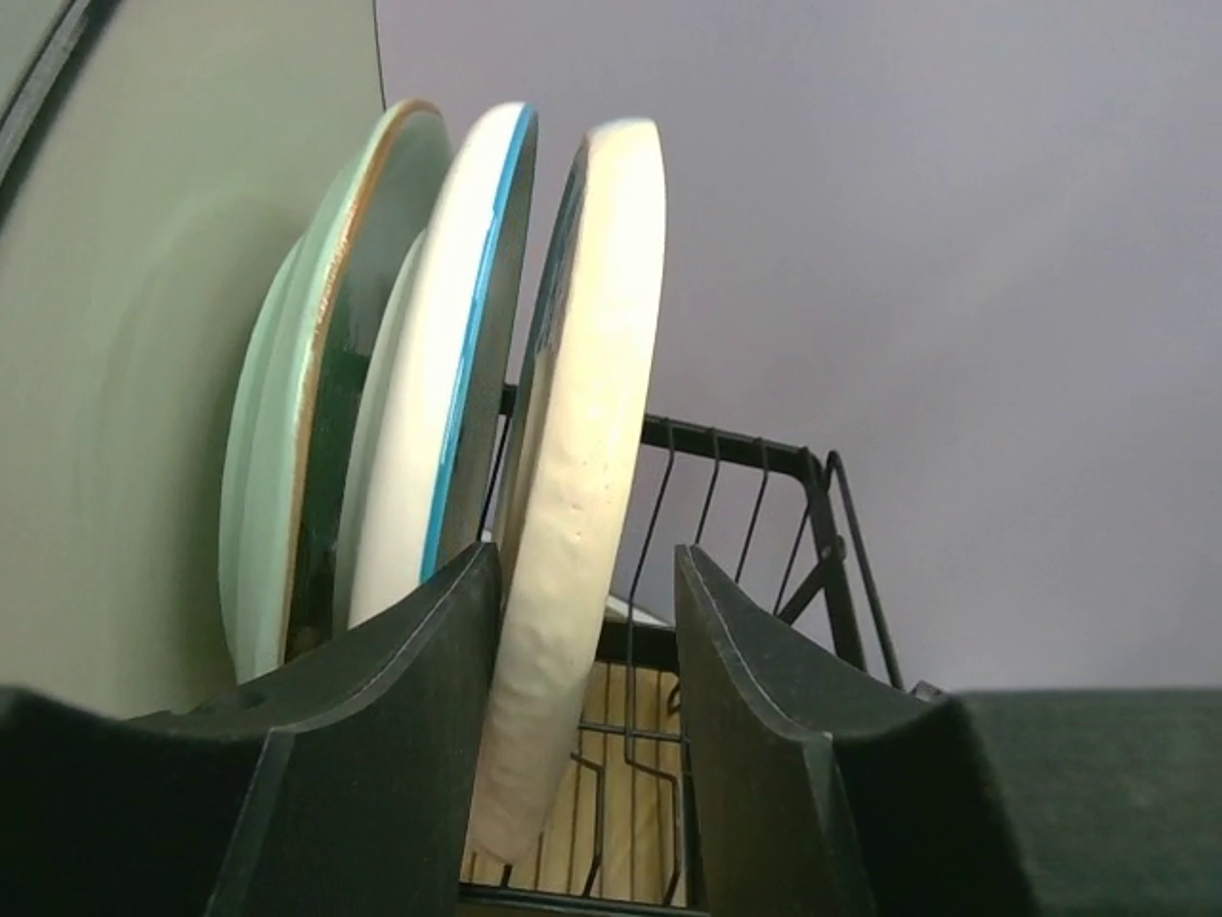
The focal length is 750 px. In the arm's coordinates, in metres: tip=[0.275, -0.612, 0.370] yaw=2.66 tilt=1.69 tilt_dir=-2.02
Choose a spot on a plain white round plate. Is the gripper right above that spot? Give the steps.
Plain white round plate: at (575, 434)
Spot straight below the gripper: (584, 561)
Gap right in the image ≈ -0.008 m
Gap up in the image ≈ 0.000 m
Image right, in the arm's axes = (cos(yaw), sin(yaw)) = (cos(2.66), sin(2.66)) = (-0.886, 0.463)
Image up, in the arm's axes = (-sin(yaw), cos(yaw)) = (-0.463, -0.886)
Move = gap right × image right + gap up × image up = -0.008 × (-0.886, 0.463) + 0.000 × (-0.463, -0.886) = (0.007, -0.004) m
Goal = tip + move = (0.275, -0.612) + (0.007, -0.004) = (0.282, -0.616) m
Distance to move = √(0.007² + (-0.004)²) = 0.008 m
Lined up (within 0.02 m)? 0.008 < 0.02, so yes
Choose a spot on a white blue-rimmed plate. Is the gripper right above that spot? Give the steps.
White blue-rimmed plate: at (430, 467)
Spot straight below the gripper: (584, 561)
Gap right in the image ≈ -0.031 m
Gap up in the image ≈ -0.006 m (measured parallel to the ground, though from here the point appears above the landing spot)
Image right, in the arm's axes = (cos(yaw), sin(yaw)) = (cos(2.66), sin(2.66)) = (-0.886, 0.463)
Image up, in the arm's axes = (-sin(yaw), cos(yaw)) = (-0.463, -0.886)
Move = gap right × image right + gap up × image up = -0.031 × (-0.886, 0.463) + (-0.006) × (-0.463, -0.886) = (0.030, -0.009) m
Goal = tip + move = (0.275, -0.612) + (0.030, -0.009) = (0.305, -0.621) m
Distance to move = √(0.030² + (-0.009)²) = 0.031 m
Lined up (within 0.02 m)? 0.031 ≥ 0.02, so no
